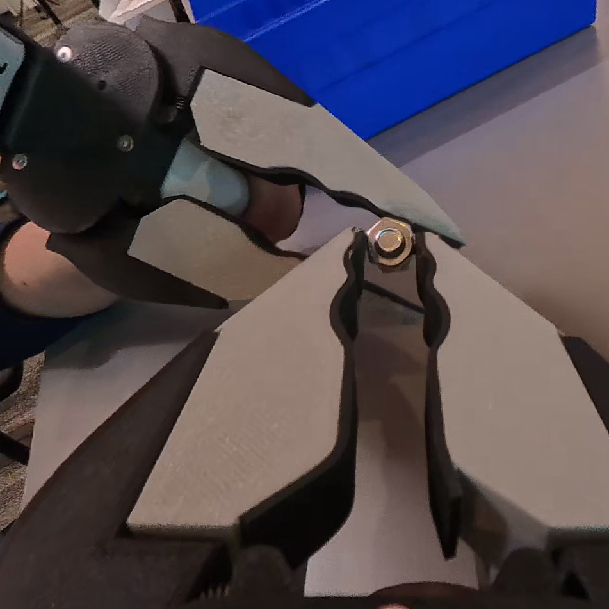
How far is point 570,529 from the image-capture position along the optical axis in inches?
2.36

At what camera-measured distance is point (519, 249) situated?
0.814ft

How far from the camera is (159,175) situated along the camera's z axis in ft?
0.62

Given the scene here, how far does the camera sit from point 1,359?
366 mm

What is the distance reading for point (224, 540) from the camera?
6.6 cm

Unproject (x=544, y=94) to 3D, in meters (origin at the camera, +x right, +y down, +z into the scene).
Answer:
(0.165, -0.145, 0.322)

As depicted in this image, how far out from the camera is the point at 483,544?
0.07 m

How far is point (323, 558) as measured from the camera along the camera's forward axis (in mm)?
200

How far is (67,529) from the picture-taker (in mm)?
70

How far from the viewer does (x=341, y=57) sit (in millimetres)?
326
